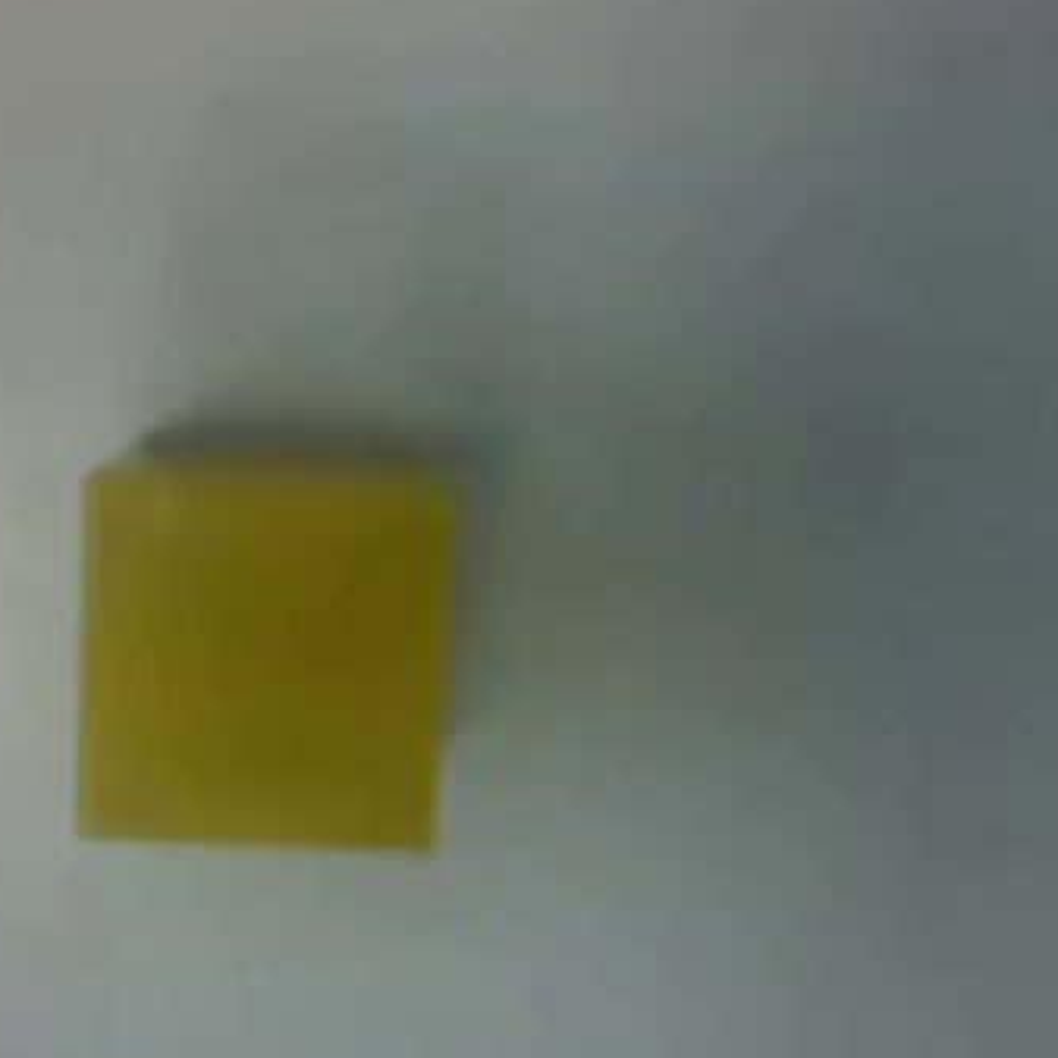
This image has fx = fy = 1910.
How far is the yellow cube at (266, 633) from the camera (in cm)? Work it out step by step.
Real size ≈ 4.0 cm
Endpoints: (82, 628), (449, 639)
Apparent size = √((449 − 82)² + (639 − 628)²) = 367 px
Depth = focal length × real size / apparent size = 1910 × 4.0 / 367 = 20.8 cm
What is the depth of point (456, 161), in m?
0.237
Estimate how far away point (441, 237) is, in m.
0.239
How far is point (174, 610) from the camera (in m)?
0.206
